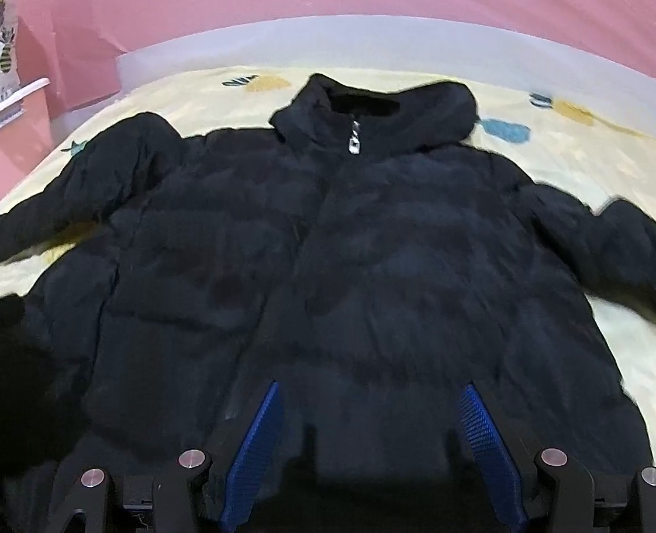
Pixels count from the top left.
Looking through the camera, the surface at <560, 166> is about 49.2 cm away.
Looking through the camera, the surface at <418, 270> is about 25.8 cm away.
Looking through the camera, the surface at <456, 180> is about 36.4 cm away.
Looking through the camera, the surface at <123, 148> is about 36.7 cm away.
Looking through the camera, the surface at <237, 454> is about 7.6 cm away.
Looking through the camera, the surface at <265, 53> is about 82.4 cm away.
